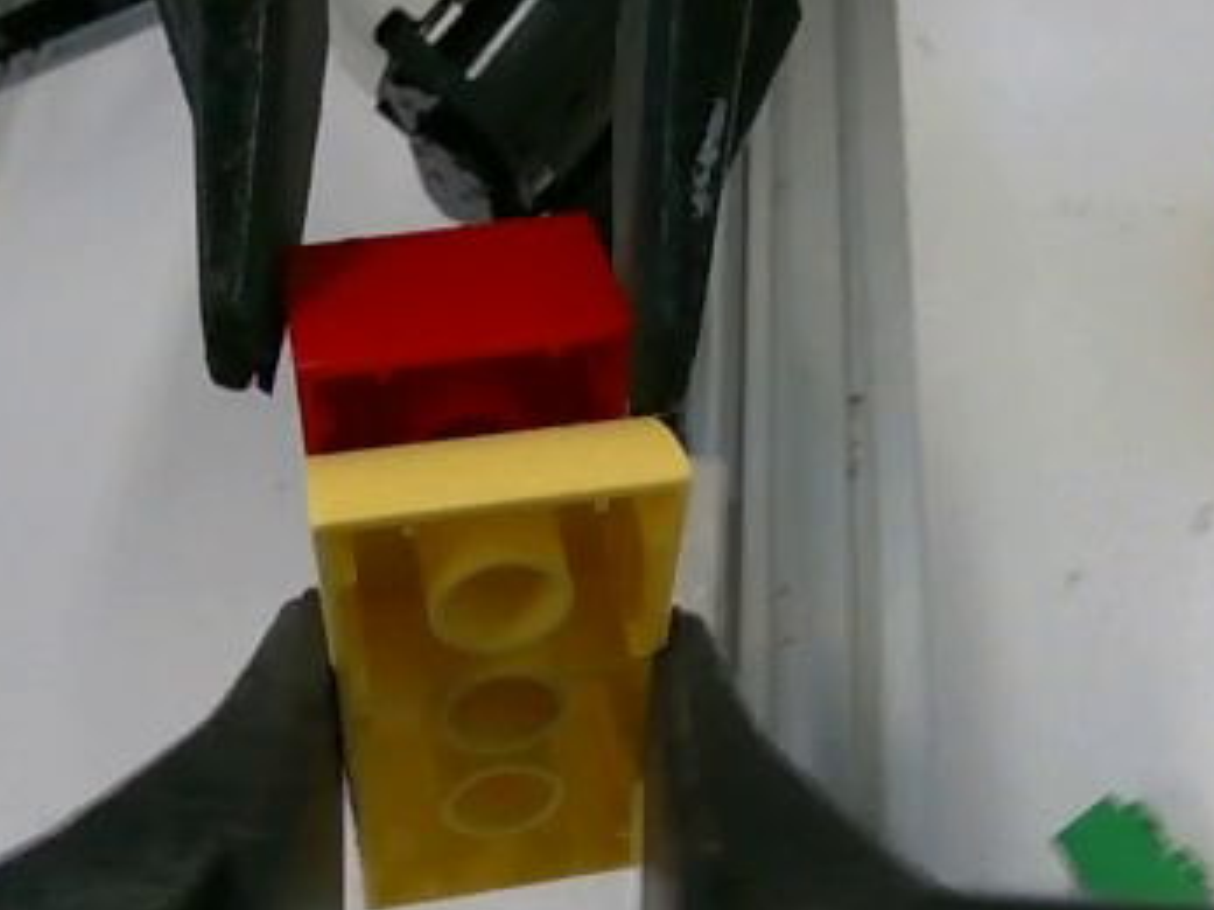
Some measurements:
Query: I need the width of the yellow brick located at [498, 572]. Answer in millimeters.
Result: 28
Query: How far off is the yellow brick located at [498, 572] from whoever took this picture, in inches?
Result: 4.5
